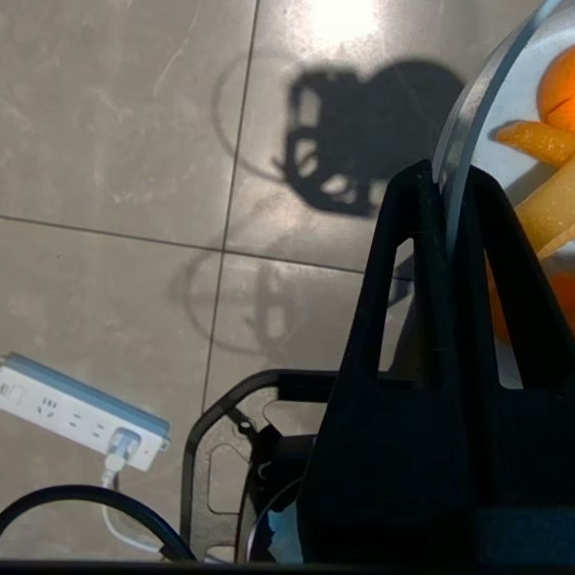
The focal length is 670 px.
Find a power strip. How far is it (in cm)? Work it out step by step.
Pixel: (36, 393)
Edge pixels: (68, 438), (90, 388)
Size in pixels = √((90 − 68)² + (438 − 388)²) = 55 px
Real size ≈ 6.4 cm
Distance = focal length × real size ÷ size in pixels = 670 × 6.4 ÷ 55 = 78.0 cm
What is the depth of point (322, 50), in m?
0.736
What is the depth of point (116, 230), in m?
0.766
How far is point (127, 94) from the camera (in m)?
0.732
